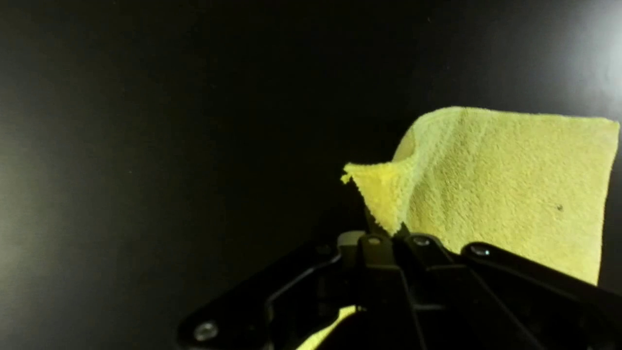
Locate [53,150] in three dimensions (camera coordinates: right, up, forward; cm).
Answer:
(-14.4, 1.4, 19.9)

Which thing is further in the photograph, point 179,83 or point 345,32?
point 345,32

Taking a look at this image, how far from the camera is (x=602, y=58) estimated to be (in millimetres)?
301

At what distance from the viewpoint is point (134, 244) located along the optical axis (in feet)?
0.713

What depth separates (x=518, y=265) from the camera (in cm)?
11.2

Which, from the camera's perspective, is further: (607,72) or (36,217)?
(607,72)

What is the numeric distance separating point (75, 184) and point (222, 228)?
0.087m

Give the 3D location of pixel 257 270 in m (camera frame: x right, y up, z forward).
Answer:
(-0.037, -0.064, 0.242)

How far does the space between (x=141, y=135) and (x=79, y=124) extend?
0.105 ft

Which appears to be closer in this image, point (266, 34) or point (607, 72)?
point (266, 34)

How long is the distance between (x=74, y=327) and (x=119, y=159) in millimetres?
106

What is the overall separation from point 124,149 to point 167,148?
2.4cm

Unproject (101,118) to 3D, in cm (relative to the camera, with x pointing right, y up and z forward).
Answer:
(-12.0, 3.3, 20.3)

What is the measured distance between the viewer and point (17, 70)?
18.9cm

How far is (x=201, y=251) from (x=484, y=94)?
23.5 cm

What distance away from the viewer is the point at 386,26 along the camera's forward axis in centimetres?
24.5

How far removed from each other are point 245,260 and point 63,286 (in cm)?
10.6

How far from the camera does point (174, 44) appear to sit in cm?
20.7

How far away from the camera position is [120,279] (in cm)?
21.8

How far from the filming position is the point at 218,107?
0.219 meters

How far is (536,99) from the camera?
287 mm
